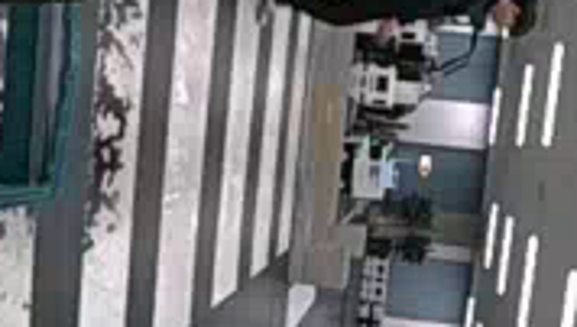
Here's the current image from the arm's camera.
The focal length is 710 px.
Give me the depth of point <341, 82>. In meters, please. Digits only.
7.30
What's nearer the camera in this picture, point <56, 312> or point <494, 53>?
point <56, 312>
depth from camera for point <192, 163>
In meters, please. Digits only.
3.58
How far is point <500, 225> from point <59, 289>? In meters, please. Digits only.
9.78
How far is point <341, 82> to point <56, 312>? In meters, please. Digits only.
5.26
